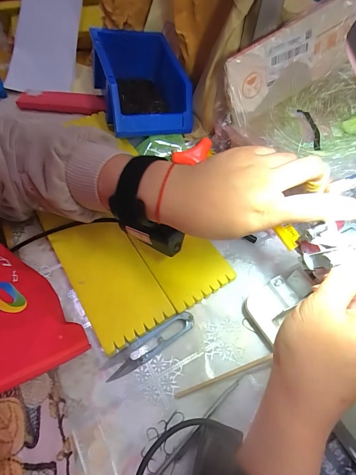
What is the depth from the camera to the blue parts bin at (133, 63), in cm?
47.0
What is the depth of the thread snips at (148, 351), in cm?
29.9
